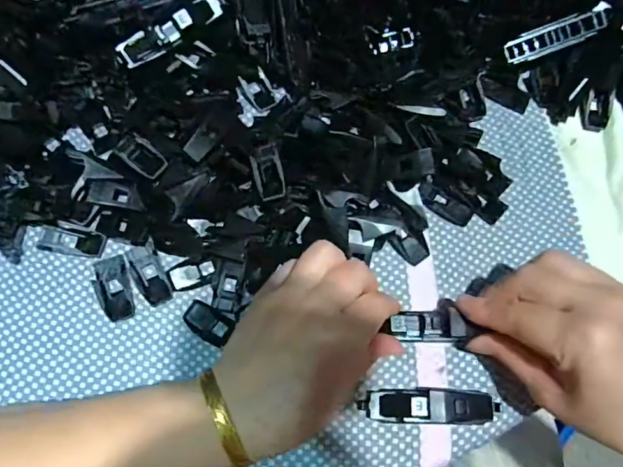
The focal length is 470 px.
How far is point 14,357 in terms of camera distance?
0.970 feet

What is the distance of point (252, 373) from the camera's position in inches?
9.03

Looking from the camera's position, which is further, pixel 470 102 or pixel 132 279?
pixel 470 102

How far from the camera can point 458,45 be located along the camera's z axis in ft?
1.127

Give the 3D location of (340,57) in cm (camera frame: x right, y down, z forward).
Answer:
(2.1, -12.4, 33.5)

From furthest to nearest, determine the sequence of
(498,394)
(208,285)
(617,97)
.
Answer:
(617,97), (208,285), (498,394)

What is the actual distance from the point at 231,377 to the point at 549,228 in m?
0.231

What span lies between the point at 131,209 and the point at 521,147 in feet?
0.903

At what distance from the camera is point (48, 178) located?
0.329 metres

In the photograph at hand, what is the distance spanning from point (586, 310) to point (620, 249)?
13.2 cm

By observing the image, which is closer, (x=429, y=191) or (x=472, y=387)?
(x=472, y=387)

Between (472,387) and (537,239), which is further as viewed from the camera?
(537,239)

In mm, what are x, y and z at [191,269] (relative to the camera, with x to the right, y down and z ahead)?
(-76, 24, 311)

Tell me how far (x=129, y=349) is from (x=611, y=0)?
41.0cm

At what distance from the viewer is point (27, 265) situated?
0.313m

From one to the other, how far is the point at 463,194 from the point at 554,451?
32.8cm

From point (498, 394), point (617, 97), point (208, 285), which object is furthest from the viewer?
point (617, 97)

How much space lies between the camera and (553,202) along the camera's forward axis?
323 mm

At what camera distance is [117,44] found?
0.330 meters

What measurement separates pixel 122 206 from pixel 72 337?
8.6 cm

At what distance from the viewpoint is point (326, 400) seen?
9.36 inches

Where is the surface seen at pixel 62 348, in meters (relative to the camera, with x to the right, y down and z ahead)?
(-0.149, 0.070, 0.295)

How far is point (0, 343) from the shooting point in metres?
0.298
